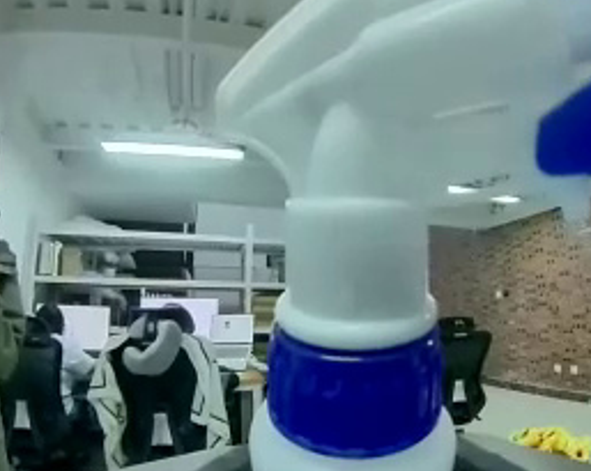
sensor-to-point x=113, y=159 distance (cm): 339
depth to point x=578, y=315 (cm): 314
point x=113, y=88 depth (from camera) (cm): 252
point x=88, y=331 depth from viewpoint (cm): 230
